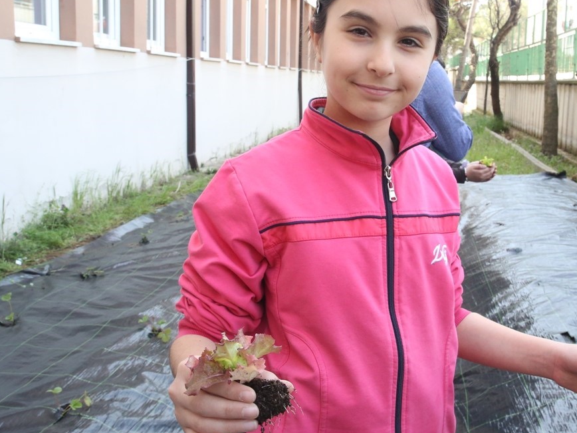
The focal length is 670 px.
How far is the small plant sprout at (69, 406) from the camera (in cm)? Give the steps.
Endpoints: (54, 411), (92, 402)
Actual size ≈ 15.5 cm
Size in pixels = sqrt((92 - 54)^2 + (411 - 402)^2) = 39 px
Depth = focal length * actual size / size in pixels = 670 * 15.5 / 39 = 266.3 cm
